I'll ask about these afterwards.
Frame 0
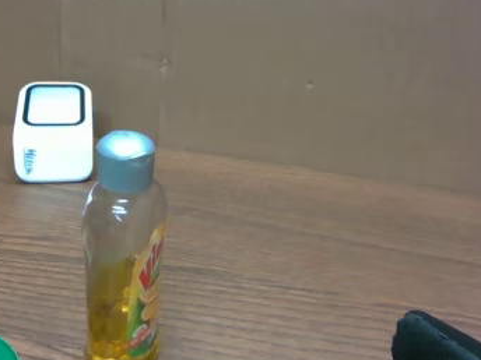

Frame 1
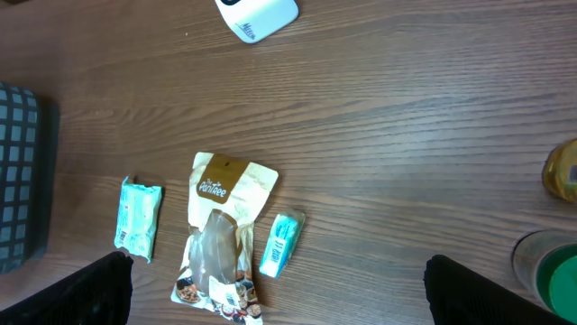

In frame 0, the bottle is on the left.
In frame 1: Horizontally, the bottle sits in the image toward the right.
